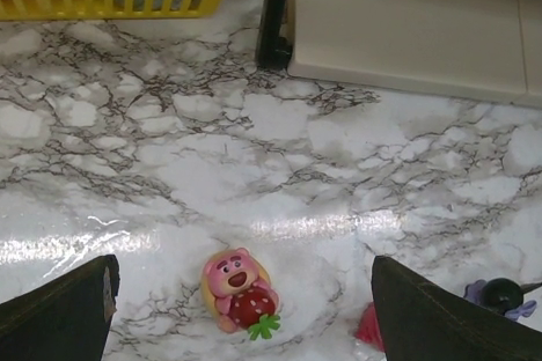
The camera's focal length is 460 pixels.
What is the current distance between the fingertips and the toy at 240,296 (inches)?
Estimated at 6.8 in.
